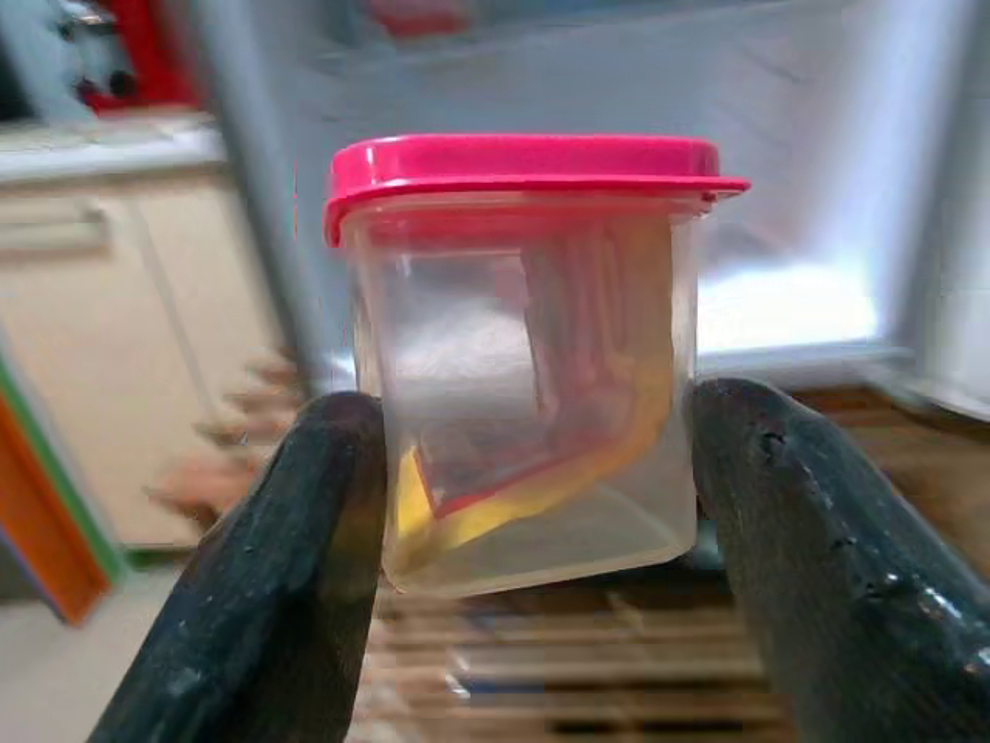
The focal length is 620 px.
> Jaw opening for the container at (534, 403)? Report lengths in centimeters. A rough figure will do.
around 6 centimeters
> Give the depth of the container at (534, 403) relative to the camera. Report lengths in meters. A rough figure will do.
around 0.10 meters
